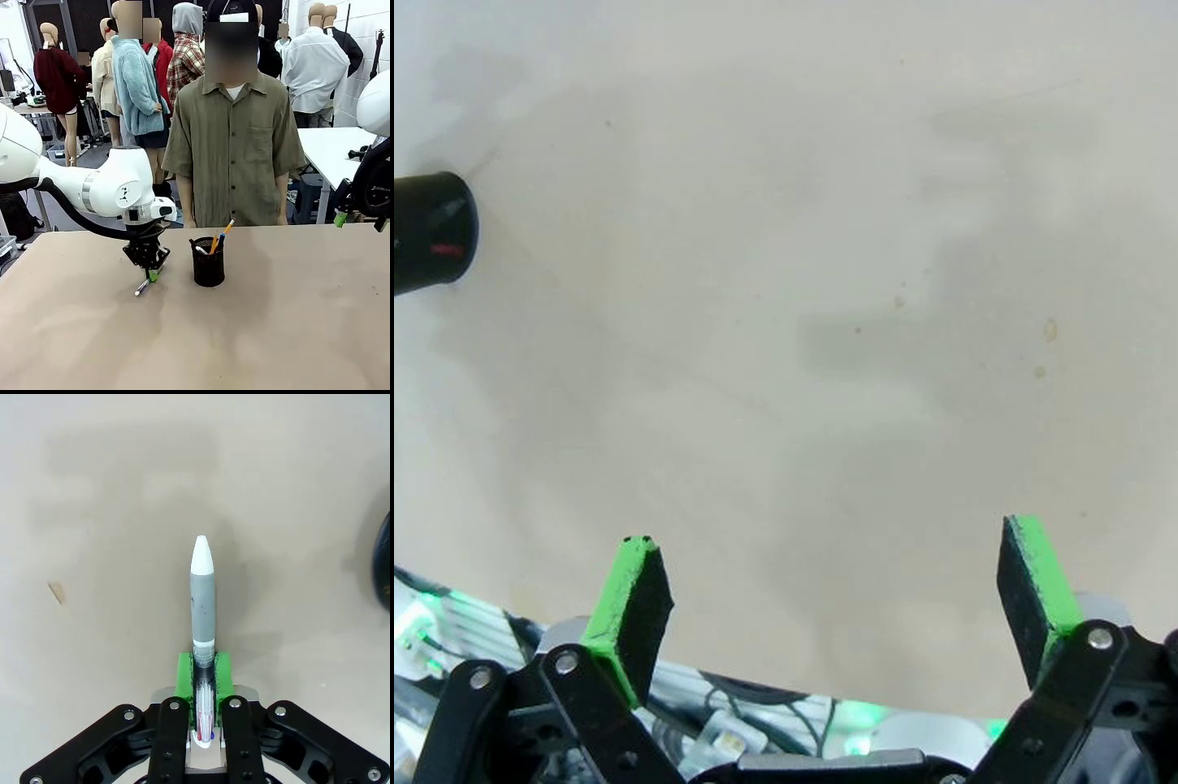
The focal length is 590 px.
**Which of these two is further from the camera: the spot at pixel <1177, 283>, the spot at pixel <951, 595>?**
the spot at pixel <951, 595>

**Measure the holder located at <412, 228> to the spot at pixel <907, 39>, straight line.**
297 millimetres

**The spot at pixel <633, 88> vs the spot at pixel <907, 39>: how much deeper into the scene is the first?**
44 millimetres

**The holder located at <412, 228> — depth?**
299 millimetres

